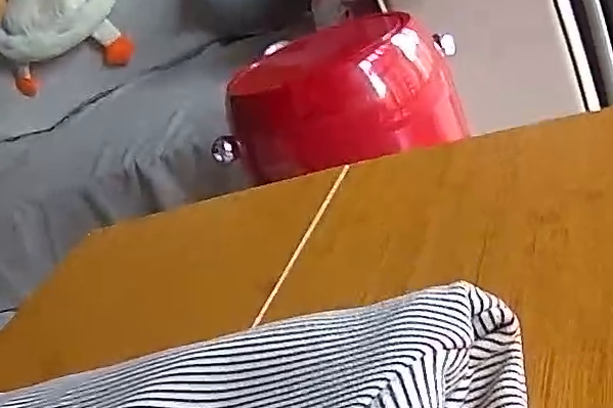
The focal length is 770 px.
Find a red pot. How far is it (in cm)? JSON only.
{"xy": [364, 88], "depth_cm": 73.9}
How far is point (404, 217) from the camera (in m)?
0.46
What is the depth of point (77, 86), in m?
1.88
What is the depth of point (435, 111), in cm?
76.7
